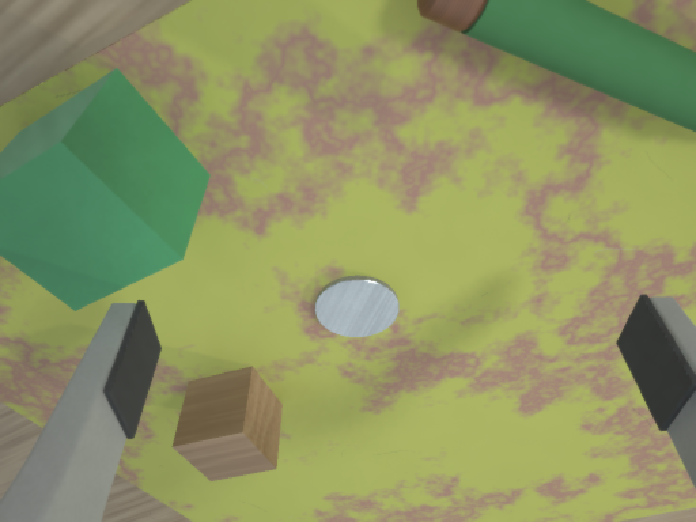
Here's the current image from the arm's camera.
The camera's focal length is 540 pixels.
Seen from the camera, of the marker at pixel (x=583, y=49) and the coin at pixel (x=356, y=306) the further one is the coin.
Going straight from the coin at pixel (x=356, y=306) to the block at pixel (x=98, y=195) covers 3 inches.
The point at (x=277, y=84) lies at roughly 4 inches from the camera.
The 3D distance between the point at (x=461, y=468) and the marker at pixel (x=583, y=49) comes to 7 inches.
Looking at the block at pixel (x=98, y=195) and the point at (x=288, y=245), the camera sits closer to the block at pixel (x=98, y=195).
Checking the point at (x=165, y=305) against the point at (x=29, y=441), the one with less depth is the point at (x=165, y=305).
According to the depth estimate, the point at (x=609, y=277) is 6 inches from the camera.
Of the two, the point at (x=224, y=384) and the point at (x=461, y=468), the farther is the point at (x=461, y=468).
